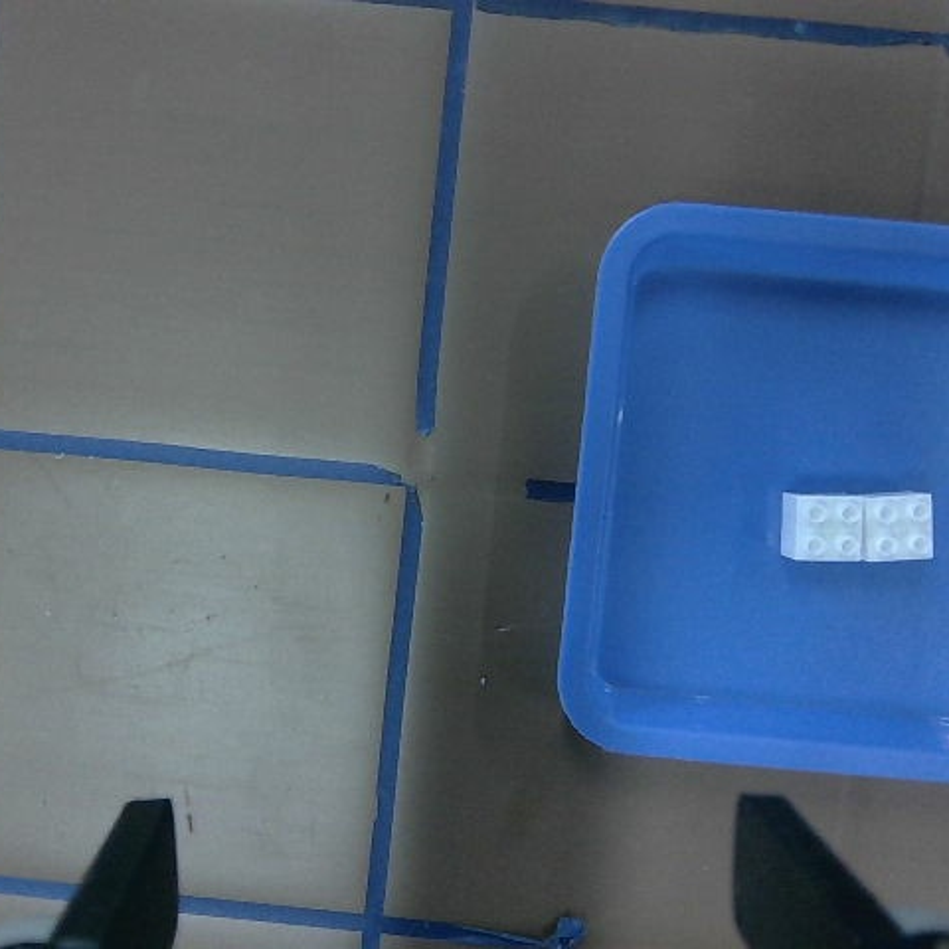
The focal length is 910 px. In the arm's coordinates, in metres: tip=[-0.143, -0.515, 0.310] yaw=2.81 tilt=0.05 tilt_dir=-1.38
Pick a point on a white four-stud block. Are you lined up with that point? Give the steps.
White four-stud block: at (878, 528)
Spot straight below the gripper: (429, 551)
Error right in the picture ≈ 0.219 m
Error up in the picture ≈ 0.013 m
Picture right, in the arm's axes = (cos(yaw), sin(yaw)) = (cos(2.81), sin(2.81)) = (-0.946, 0.326)
Picture up, in the arm's axes = (-sin(yaw), cos(yaw)) = (-0.326, -0.946)
Move = error right * picture right + error up * picture up = 0.219 * (-0.946, 0.326) + 0.013 * (-0.326, -0.946) = (-0.211, 0.059) m
Goal = tip + move = (-0.143, -0.515) + (-0.211, 0.059) = (-0.354, -0.456) m
Length of the move = sqrt((-0.211)^2 + 0.059^2) = 0.219 m
Lined up (within 0.02 m)? 0.219 >= 0.02, so no
